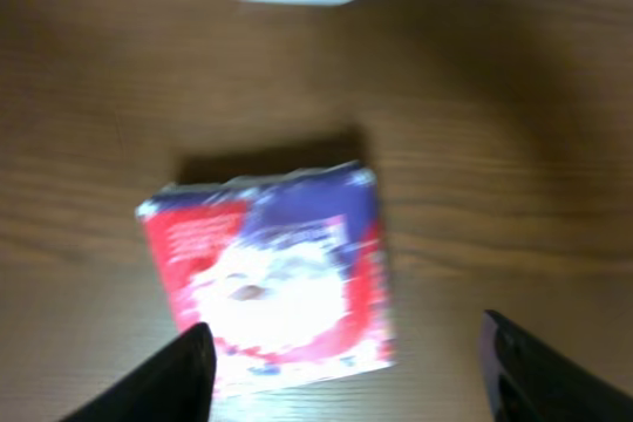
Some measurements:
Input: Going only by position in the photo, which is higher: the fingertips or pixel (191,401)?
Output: In the photo, the fingertips appear higher than pixel (191,401).
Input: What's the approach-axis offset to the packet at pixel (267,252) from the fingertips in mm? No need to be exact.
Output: In the gripper's forward direction, the gap from the tips to the packet at pixel (267,252) measures 103mm.
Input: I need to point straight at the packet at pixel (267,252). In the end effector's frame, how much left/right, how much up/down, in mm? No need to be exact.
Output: To line the gripper up with the packet at pixel (267,252) in its own frame, it should move 37mm left and 34mm down.
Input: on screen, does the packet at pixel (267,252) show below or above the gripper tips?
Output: The packet at pixel (267,252) appears above the gripper tips in the picture.
